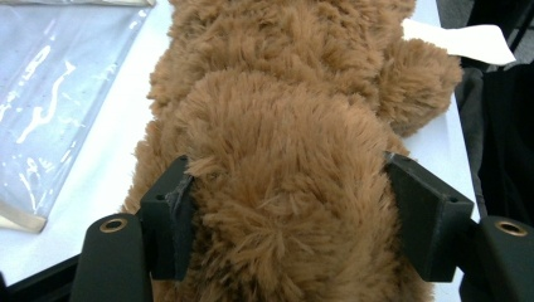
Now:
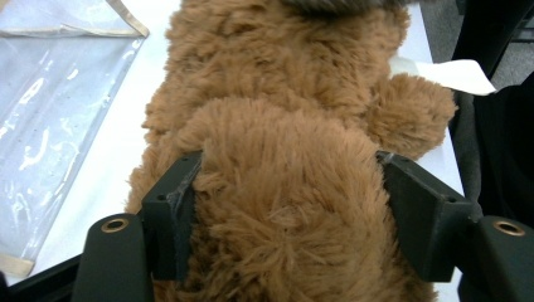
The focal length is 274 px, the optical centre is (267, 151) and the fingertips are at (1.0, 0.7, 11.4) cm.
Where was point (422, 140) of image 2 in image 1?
[432, 107]
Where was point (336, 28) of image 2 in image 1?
out of view
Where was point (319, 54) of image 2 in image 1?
[326, 14]
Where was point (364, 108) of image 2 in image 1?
[375, 72]
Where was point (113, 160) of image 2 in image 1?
[121, 126]
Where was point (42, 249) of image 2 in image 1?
[53, 208]
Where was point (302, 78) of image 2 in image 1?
[308, 40]
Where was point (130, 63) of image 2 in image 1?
[137, 32]
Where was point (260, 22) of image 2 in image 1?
out of view
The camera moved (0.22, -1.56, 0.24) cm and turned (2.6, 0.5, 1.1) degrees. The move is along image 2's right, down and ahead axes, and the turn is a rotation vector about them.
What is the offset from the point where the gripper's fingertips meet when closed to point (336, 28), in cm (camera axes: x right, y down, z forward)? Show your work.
In image 1: out of view, so can't triangulate
Depth ≈ 12.5 cm
Right of the camera = (x - centre x) × depth / focal length = (336 - 267) × 12.5 / 274 = 3.1 cm
Down from the camera = (y - centre y) × depth / focal length = (28 - 151) × 12.5 / 274 = -5.6 cm
Offset = (right, down, depth) - fingertips = (3.1, -5.6, 12.5) - (1.0, 0.7, 11.4) = (2.1, -6.3, 1.1) cm
If I closed now, would that point be between the fingertips? no
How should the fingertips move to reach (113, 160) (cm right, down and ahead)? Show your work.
In image 1: (121, 126)
Lens distortion: small
Corrected for the turn = (121, 126) rotated by (-2.6, -0.5, -1.1) degrees = (118, 141)
Shift in y = 141 - 160 = -19 px
Pixels from centre = 141 - 151 = -10 px
Depth = (focal length × move down - pixels from centre × move ahead) / shift = (274 × (-1.56) - (-10) × 0.24) / (-19) = (-427.44 - (-2.4)) / (-19) = -425.04 / (-19) = 22.4 cm
Right of the camera = (x - centre x) × depth / focal length = (113 - 267) × 22.4 / 274 = -12.6 cm
Down from the camera = (y - centre y) × depth / focal length = (160 - 151) × 22.4 / 274 = 0.7 cm
Offset = (right, down, depth) - fingertips = (-12.6, 0.7, 22.4) - (1.0, 0.7, 11.4) = (-13.6, 0.0, 11.0) cm
If I closed now, would that point be between the fingertips? no
